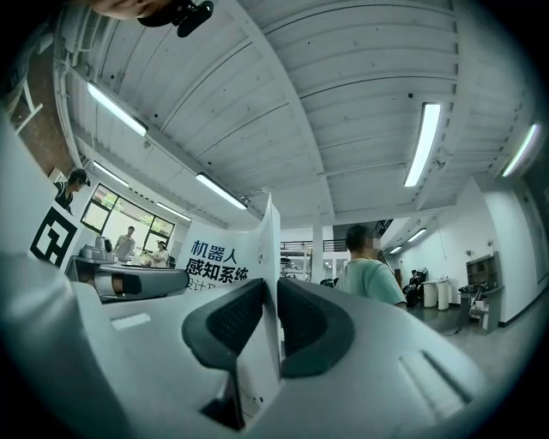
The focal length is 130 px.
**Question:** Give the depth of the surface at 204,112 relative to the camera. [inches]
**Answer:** 45.0 inches

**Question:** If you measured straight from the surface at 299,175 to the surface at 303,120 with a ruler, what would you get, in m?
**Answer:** 0.919 meters

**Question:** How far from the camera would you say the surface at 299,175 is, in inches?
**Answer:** 76.6 inches

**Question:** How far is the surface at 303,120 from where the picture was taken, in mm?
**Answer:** 1083 millimeters

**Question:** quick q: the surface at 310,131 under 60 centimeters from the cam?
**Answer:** no

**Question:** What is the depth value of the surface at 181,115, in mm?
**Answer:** 1137 millimeters

